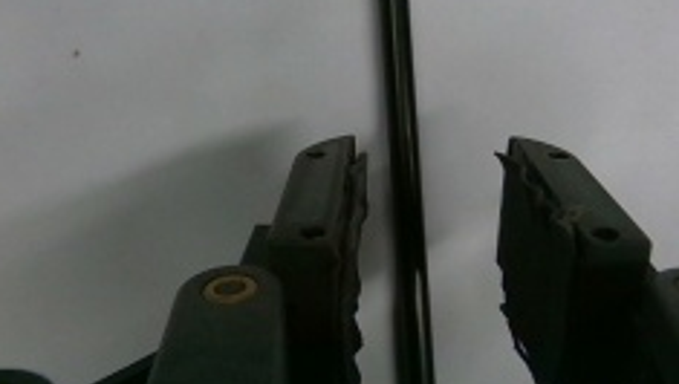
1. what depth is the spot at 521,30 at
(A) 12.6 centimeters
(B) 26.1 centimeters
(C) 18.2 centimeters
A
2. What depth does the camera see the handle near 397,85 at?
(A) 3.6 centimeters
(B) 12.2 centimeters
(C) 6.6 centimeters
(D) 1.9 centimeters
B
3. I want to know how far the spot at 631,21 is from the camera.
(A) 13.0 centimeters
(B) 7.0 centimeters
A
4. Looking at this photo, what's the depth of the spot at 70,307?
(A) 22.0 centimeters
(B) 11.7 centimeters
B
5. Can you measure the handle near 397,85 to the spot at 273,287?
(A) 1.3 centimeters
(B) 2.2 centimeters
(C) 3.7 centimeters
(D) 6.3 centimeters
D
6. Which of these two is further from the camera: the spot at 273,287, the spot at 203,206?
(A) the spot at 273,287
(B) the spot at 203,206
B
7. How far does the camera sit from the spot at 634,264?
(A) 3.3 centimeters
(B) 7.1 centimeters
B
